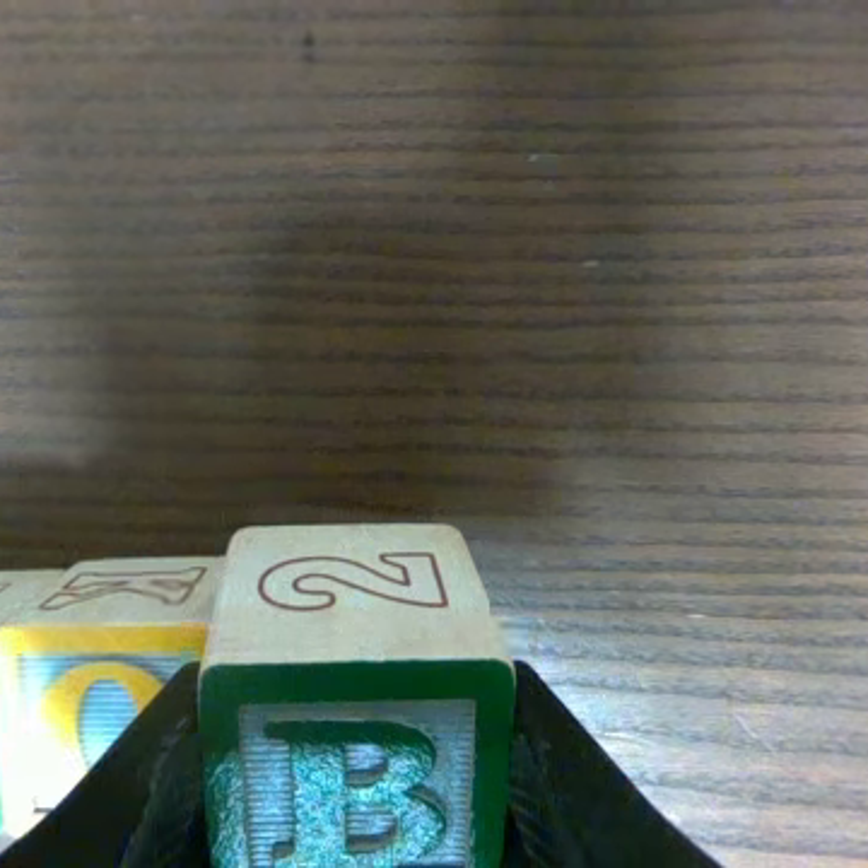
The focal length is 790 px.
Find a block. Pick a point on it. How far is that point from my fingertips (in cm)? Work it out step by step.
Where the fingertips would meet: at (332, 712), depth ≈ 9.5 cm
Block: at (360, 688), depth ≈ 7.3 cm
Ahead = object depth - fingertip depth = 7.3 - 9.5 = -2.2 cm
Right of the fingertips ≈ 0.3 cm
Down from the fingertips ≈ -1.0 cm
Straight-line distance = √(ahead² + right² + down²) = √((-2.2)² + 0.3² + (-1.0)²) = 2.4 cm
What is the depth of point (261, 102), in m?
0.12
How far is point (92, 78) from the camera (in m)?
0.12
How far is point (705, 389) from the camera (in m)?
0.12
